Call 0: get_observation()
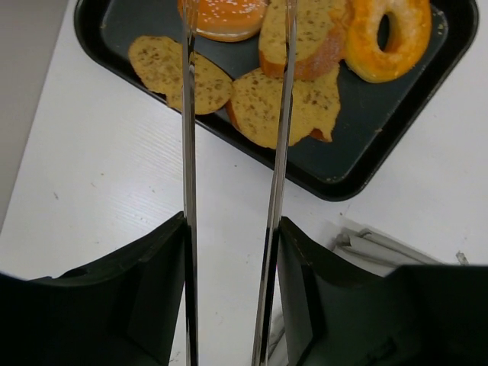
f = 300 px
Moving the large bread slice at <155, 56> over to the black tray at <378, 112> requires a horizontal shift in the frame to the right.
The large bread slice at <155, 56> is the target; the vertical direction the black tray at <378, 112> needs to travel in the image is up.
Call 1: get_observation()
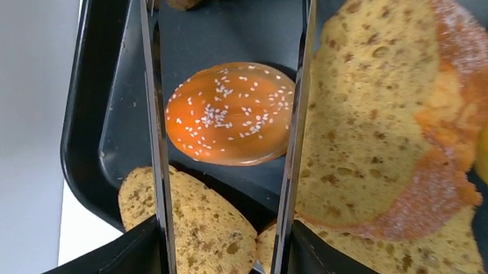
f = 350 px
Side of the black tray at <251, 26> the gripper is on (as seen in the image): left
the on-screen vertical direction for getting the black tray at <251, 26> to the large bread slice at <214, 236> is down
